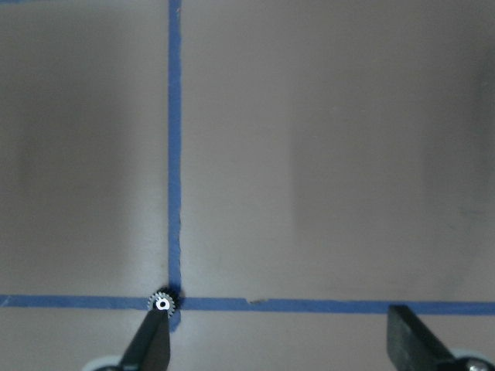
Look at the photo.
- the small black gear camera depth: 27.2 cm
